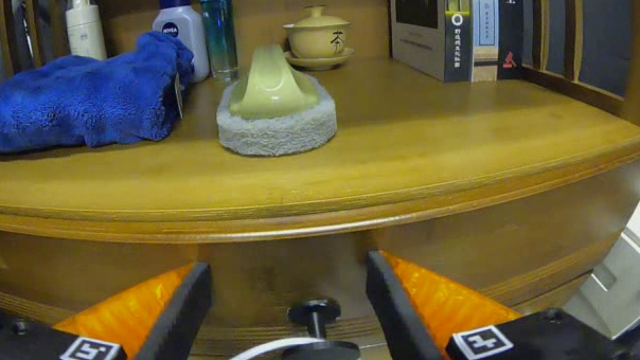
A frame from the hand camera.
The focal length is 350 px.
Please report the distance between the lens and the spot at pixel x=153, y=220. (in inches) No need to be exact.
6

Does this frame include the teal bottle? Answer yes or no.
Yes.

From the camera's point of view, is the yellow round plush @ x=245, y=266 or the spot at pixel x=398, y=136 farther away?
Not found.

